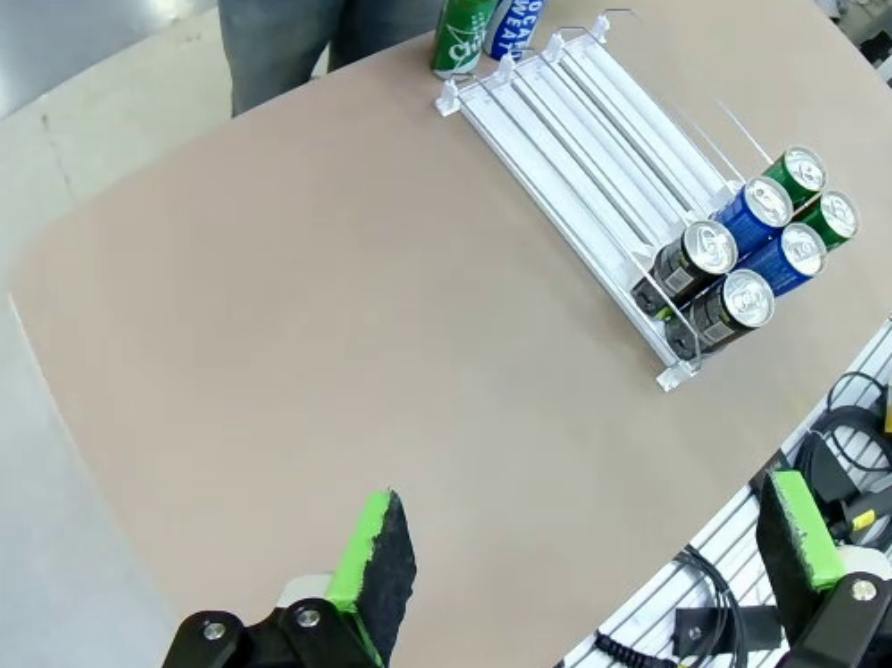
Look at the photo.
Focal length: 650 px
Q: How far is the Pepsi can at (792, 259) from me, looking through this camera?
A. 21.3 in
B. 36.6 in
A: A.
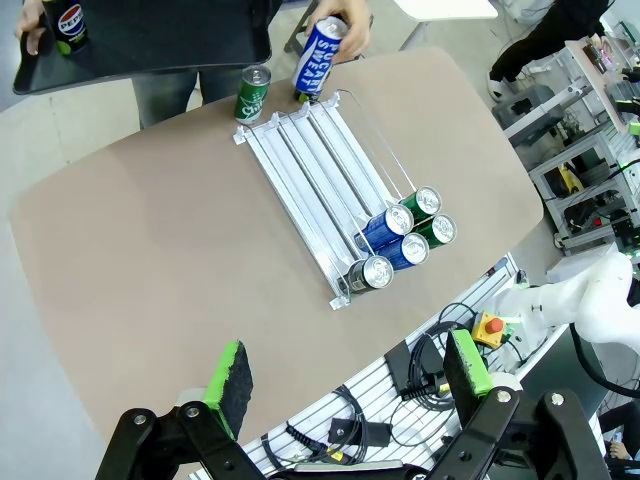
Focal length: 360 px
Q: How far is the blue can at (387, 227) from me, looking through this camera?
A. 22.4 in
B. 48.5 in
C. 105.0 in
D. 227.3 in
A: A.
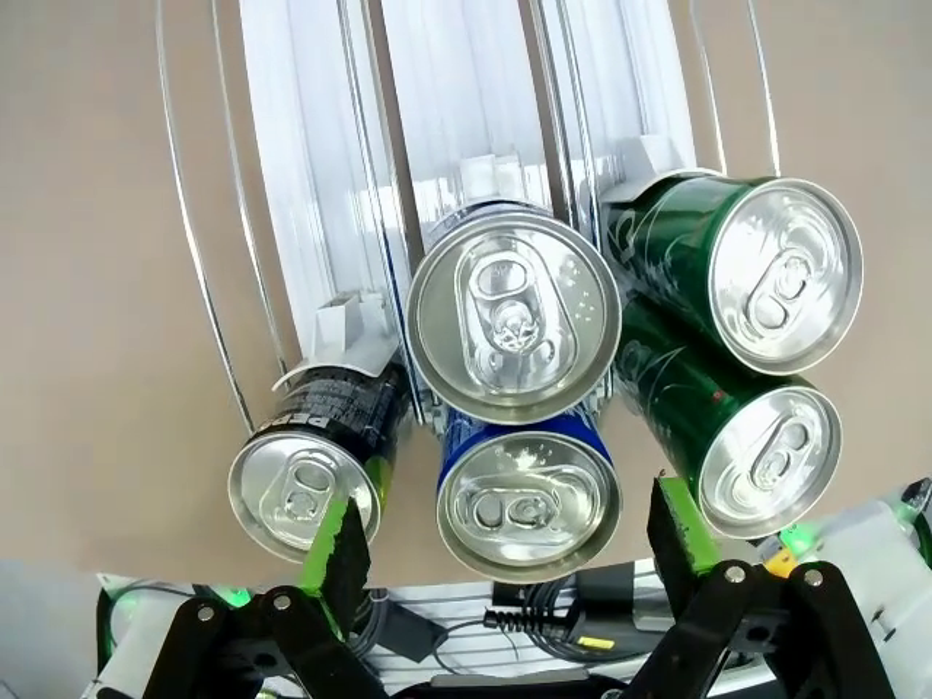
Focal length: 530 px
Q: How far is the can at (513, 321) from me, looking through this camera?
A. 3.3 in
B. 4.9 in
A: B.
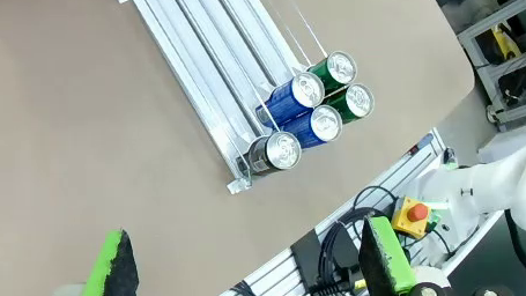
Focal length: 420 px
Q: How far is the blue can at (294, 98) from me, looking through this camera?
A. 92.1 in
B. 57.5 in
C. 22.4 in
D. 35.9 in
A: C.
